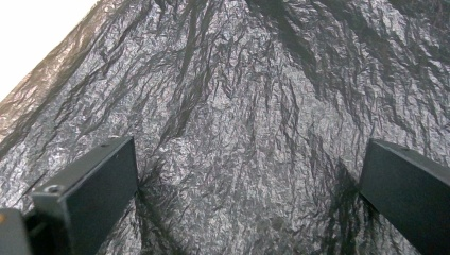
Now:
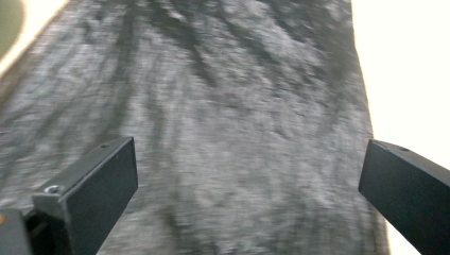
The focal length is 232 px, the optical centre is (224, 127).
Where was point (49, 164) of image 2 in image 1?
hidden
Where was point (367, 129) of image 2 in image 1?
out of view
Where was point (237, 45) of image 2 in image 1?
[335, 17]
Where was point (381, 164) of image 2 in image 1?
on the gripper
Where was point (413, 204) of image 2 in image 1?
on the gripper
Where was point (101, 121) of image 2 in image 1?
[179, 92]
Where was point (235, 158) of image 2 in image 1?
[343, 150]
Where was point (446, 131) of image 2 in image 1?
out of view
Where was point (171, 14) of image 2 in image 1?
out of view
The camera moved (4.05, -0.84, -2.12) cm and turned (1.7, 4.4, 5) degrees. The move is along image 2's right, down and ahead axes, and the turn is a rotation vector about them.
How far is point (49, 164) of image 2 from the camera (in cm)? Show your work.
Match in image 1: hidden, so can't triangulate
Depth by eye ~ 12.5 cm
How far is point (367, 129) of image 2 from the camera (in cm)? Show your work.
Match in image 1: out of view, so can't triangulate
Depth by eye ~ 13.9 cm
